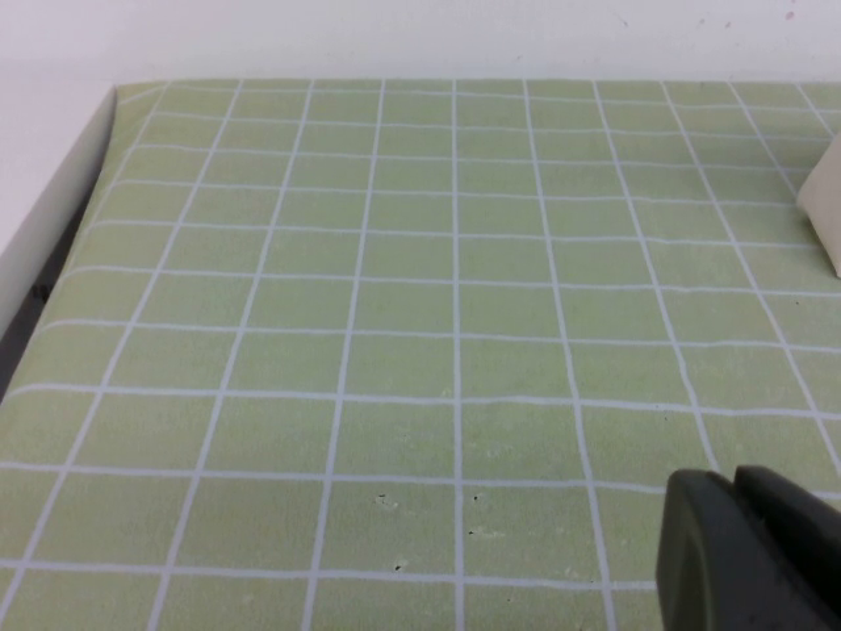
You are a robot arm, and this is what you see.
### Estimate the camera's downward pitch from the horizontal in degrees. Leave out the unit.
40

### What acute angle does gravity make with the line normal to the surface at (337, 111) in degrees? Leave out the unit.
0

